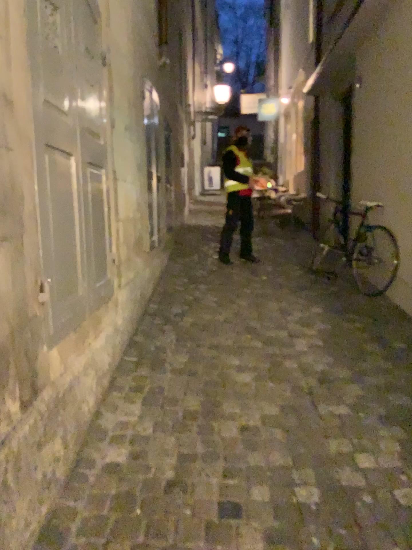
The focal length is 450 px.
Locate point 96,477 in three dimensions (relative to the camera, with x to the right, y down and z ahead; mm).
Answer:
(-438, 839, 1825)

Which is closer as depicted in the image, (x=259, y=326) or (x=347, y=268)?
(x=259, y=326)

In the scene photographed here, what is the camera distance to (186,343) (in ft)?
10.6

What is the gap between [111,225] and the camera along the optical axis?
2930 millimetres

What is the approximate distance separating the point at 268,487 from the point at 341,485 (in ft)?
0.97

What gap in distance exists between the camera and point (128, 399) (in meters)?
2.42

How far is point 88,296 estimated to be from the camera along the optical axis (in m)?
2.35

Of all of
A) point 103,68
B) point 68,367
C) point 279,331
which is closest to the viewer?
point 68,367

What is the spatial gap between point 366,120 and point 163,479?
392 centimetres

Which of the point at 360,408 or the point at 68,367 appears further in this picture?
the point at 360,408

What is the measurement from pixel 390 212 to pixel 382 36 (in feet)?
5.13

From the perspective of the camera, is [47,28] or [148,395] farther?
[148,395]

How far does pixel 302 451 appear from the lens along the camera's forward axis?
2037 millimetres

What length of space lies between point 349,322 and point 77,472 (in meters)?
2.46

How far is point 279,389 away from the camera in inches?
102

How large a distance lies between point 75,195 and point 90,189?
29cm

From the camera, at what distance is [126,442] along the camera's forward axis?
206cm

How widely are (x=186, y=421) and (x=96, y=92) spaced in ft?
5.93

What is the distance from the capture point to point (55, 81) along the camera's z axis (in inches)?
71.4

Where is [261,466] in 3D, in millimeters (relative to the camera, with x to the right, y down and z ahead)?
(242, 841, 1930)

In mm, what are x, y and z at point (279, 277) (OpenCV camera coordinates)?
(815, 90, 4992)

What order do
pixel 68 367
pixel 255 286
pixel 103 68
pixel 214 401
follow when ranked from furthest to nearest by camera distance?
pixel 255 286, pixel 103 68, pixel 214 401, pixel 68 367

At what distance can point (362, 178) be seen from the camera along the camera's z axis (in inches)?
182
